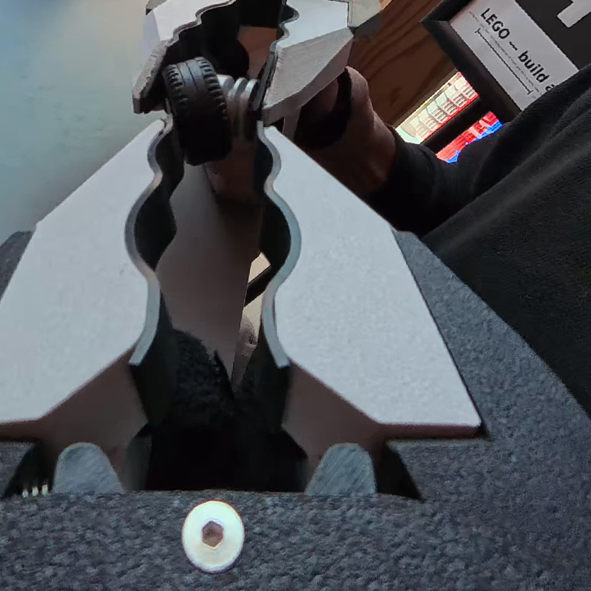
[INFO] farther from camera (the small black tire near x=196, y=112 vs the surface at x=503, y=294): the surface at x=503, y=294
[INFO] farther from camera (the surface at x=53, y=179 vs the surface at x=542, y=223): the surface at x=542, y=223
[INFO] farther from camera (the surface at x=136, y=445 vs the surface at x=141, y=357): the surface at x=136, y=445
